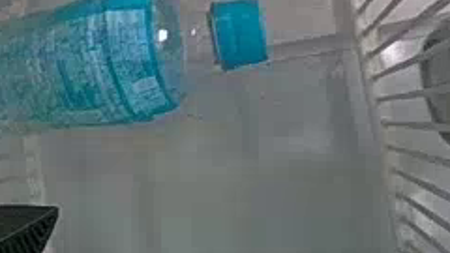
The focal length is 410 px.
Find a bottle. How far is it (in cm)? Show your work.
Pixel: (89, 64)
Endpoints: (53, 11), (71, 126)
Apparent span = √((71 − 53)² + (126 − 11)²) = 116 px
True span ≈ 5.2 cm
Depth = focal length × true span ÷ apparent span = 410 × 5.2 ÷ 116 = 18.4 cm
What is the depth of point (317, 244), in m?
0.334
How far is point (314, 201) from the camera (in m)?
0.337
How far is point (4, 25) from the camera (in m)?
0.190
